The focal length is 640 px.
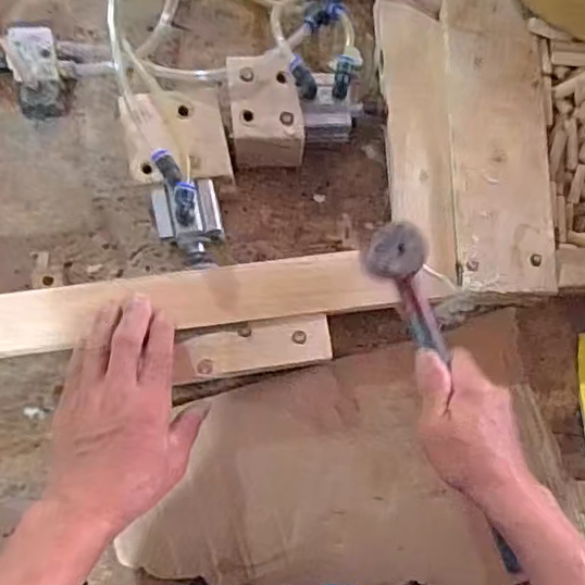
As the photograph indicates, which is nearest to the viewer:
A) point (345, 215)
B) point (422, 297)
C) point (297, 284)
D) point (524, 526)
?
point (524, 526)

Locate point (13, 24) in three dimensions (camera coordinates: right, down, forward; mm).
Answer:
(-246, -242, 670)

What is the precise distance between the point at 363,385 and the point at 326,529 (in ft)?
0.461

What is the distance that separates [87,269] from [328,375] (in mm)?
241

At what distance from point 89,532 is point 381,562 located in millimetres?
269

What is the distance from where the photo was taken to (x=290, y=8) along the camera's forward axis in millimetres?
654

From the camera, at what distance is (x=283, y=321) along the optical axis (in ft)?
1.906

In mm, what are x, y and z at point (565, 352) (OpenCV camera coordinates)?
(292, 64, 636)

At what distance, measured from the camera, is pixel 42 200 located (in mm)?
640

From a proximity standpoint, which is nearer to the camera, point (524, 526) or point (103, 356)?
point (524, 526)

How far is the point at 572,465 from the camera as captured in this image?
61.1 cm

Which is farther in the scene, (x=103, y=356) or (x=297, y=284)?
(x=297, y=284)

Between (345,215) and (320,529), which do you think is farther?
(345,215)

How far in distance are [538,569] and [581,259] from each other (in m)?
0.306

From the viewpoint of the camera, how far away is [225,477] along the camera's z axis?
58.8cm

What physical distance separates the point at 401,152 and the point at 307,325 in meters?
0.193

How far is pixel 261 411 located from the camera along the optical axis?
60.3cm

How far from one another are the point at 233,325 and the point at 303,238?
12.3 cm

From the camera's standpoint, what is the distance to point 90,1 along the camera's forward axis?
2.257 ft

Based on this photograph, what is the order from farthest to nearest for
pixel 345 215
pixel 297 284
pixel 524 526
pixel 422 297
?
pixel 345 215
pixel 297 284
pixel 422 297
pixel 524 526

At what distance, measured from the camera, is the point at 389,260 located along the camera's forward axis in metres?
0.499

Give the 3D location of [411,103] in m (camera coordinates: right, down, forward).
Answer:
(0.119, -0.181, 0.625)

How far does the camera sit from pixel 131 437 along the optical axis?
494mm
